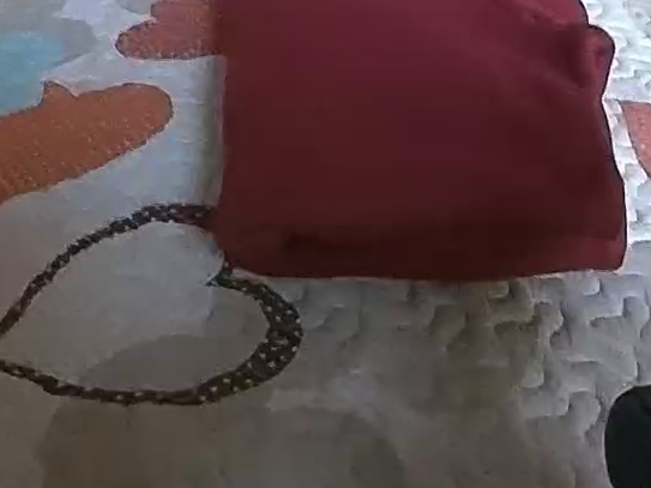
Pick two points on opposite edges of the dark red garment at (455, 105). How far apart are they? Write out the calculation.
Actual size ≈ 16.7 cm
Opposite edges: (222, 98), (605, 111)
Size in pixels = √((605 − 222)² + (111 − 98)²) = 383 px
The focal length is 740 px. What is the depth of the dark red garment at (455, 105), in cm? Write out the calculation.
Distance = focal length × actual size / size in pixels = 740 × 16.7 / 383 = 32.3 cm
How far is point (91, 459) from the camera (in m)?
0.235
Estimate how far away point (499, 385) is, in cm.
27.5
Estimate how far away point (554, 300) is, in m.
0.311
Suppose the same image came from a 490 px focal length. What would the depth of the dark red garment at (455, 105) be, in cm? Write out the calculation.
Distance = focal length × actual size / size in pixels = 490 × 16.7 / 383 = 21.4 cm
